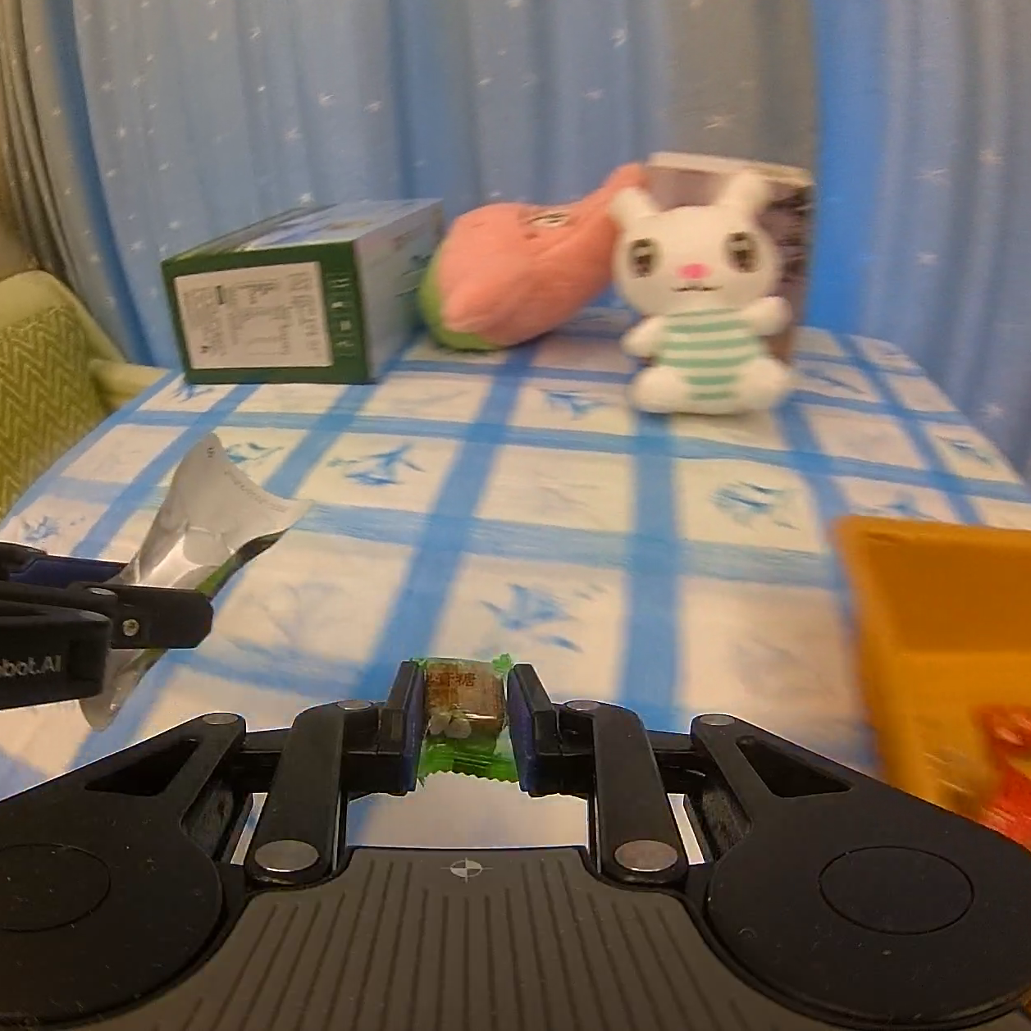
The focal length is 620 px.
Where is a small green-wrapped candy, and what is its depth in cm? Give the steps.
Pixel: (463, 720)
Edge pixels: (462, 659), (467, 775)
Size in the image = √((467 - 462)² + (775 - 659)²) = 116 px
Real size ≈ 2.6 cm
Distance = focal length · real size / size in the image = 620 · 2.6 / 116 = 13.9 cm
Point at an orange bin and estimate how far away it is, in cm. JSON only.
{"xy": [902, 605], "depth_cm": 23.7}
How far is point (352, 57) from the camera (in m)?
0.630
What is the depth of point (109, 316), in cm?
117.6
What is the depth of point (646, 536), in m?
0.332
